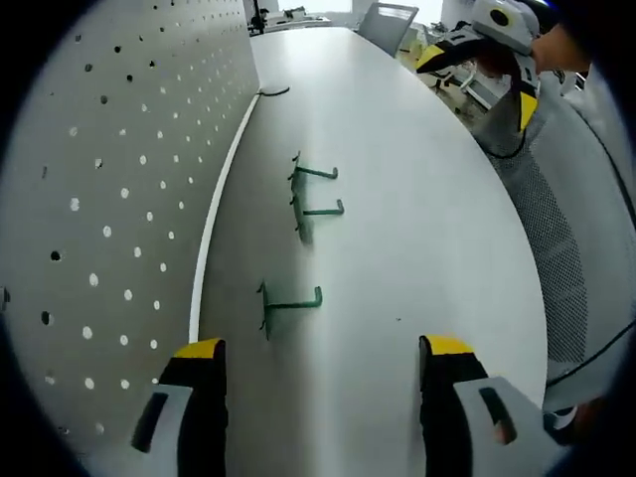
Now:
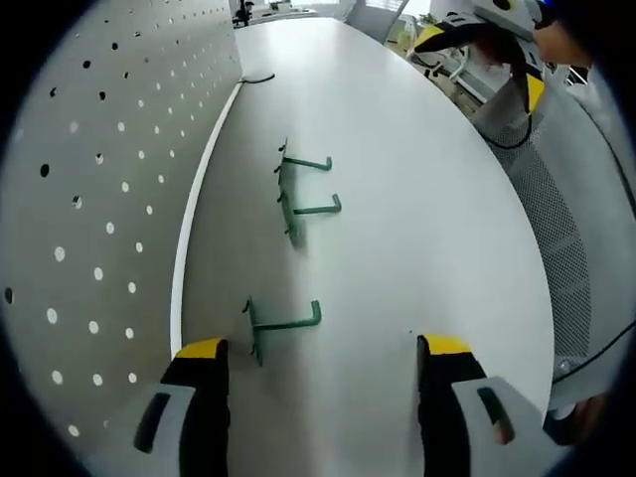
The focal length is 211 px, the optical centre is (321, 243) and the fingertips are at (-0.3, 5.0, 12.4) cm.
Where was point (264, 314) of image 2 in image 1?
[275, 295]
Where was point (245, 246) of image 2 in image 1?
[261, 240]
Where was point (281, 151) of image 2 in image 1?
[294, 161]
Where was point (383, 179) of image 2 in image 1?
[383, 186]
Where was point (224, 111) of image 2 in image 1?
[242, 123]
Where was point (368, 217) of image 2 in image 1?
[370, 219]
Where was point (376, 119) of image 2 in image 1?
[381, 132]
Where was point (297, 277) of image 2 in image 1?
[304, 269]
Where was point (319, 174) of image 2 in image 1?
[326, 182]
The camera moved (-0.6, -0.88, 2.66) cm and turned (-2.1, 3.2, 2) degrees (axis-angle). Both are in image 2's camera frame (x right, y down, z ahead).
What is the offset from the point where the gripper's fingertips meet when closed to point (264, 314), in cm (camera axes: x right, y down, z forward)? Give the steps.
In image 1: (275, 295)
Lens distortion: too large to triangulate
Depth by eye: about 12.4 cm
Right of the camera: about -3.5 cm
Down from the camera: about 4.5 cm
Offset = (right, down, depth) - fingertips = (-3.5, 4.5, 12.4) - (-0.3, 5.0, 12.4) = (-3.2, -0.5, 0.0) cm
Would the fingertips close on that exact spot? maybe
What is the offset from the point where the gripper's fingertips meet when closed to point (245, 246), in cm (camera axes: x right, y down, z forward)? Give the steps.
In image 1: (261, 240)
Lens distortion: small
Corrected for the turn = (261, 240) rotated by (2.1, -3.2, -2) degrees = (248, 234)
Shift in y = 234 - 246 = -12 px
Pixels from centre = 234 - 243 = -9 px
Depth = (focal length * move down - pixels from centre * move ahead) / shift = (211 * (-0.88) - (-9) * 2.66) / (-12) = (-185.68 - (-23.94)) / (-12) = -161.74 / (-12) = 13.5 cm
Right of the camera: about -5.0 cm
Down from the camera: about 0.3 cm
Offset = (right, down, depth) - fingertips = (-5.0, 0.3, 13.5) - (-0.3, 5.0, 12.4) = (-4.7, -4.7, 1.1) cm
Would the fingertips close on that exact spot? no
